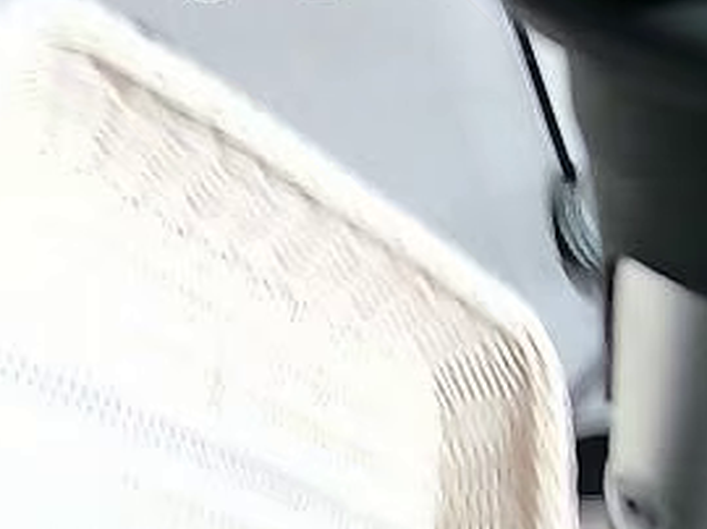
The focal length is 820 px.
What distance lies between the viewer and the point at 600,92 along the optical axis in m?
0.072

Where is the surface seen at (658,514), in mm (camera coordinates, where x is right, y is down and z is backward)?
(35, 29, -107)

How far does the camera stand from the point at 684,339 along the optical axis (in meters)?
0.086

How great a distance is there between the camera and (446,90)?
2.058 feet

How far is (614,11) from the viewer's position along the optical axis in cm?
6.5

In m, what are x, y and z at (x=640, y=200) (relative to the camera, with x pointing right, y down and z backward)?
(0.025, -0.006, -0.079)

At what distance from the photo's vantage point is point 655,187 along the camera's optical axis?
0.076 metres

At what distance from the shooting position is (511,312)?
0.468 metres

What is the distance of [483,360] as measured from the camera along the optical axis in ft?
1.569

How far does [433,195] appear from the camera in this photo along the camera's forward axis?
58.1 centimetres

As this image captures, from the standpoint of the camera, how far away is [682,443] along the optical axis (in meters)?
0.096
